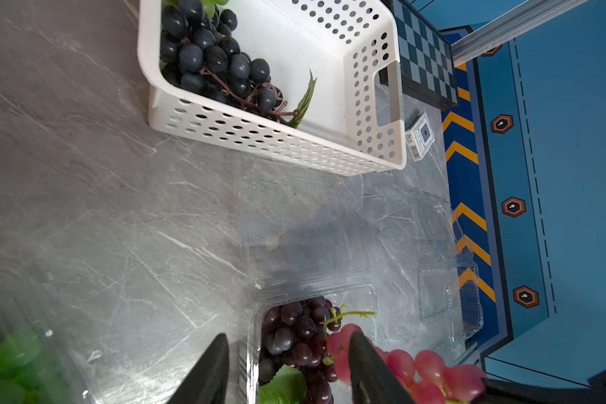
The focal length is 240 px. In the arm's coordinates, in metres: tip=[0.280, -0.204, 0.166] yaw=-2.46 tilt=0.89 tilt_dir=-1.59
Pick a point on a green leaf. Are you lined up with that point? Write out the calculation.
Green leaf: pixel (283, 393)
Where the gripper would land if it went straight down: (184, 294)
Gap right in the image: about 0.071 m
Gap up in the image: about -0.077 m
Image right, in the arm's axes = (cos(yaw), sin(yaw)) = (cos(-2.46), sin(-2.46)) = (-0.777, -0.630)
Image up, in the arm's axes = (-sin(yaw), cos(yaw)) = (0.630, -0.777)
Move = gap right * image right + gap up * image up = 0.071 * (-0.777, -0.630) + (-0.077) * (0.630, -0.777) = (-0.104, 0.015) m
New position = tip + move = (0.280, -0.204) + (-0.104, 0.015) = (0.176, -0.189) m
Length of the move = sqrt((-0.104)^2 + 0.015^2) = 0.105 m
Lined up (within 0.02 m)? 0.105 >= 0.02, so no
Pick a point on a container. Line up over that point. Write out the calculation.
Container: pixel (16, 326)
Where the gripper would land if it went straight down: (184, 294)
Gap right in the image: about -0.099 m
Gap up in the image: about -0.009 m
Image right, in the arm's axes = (cos(yaw), sin(yaw)) = (cos(-2.46), sin(-2.46)) = (-0.777, -0.630)
Image up, in the arm's axes = (-sin(yaw), cos(yaw)) = (0.630, -0.777)
Move = gap right * image right + gap up * image up = -0.099 * (-0.777, -0.630) + (-0.009) * (0.630, -0.777) = (0.071, 0.069) m
New position = tip + move = (0.280, -0.204) + (0.071, 0.069) = (0.351, -0.135) m
Length of the move = sqrt(0.071^2 + 0.069^2) = 0.099 m
Lined up before the move (within 0.02 m)? 0.099 >= 0.02, so no
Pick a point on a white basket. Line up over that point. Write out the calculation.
White basket: pixel (328, 36)
Where the gripper would land if it went straight down: (184, 294)
Gap right in the image: about 0.175 m
Gap up in the image: about 0.330 m
Image right, in the arm's axes = (cos(yaw), sin(yaw)) = (cos(-2.46), sin(-2.46)) = (-0.777, -0.630)
Image up, in the arm's axes = (-sin(yaw), cos(yaw)) = (0.630, -0.777)
Move = gap right * image right + gap up * image up = 0.175 * (-0.777, -0.630) + 0.330 * (0.630, -0.777) = (0.072, -0.367) m
New position = tip + move = (0.280, -0.204) + (0.072, -0.367) = (0.352, -0.571) m
Length of the move = sqrt(0.072^2 + (-0.367)^2) = 0.374 m
Lined up before the move (within 0.02 m)? 0.374 >= 0.02, so no
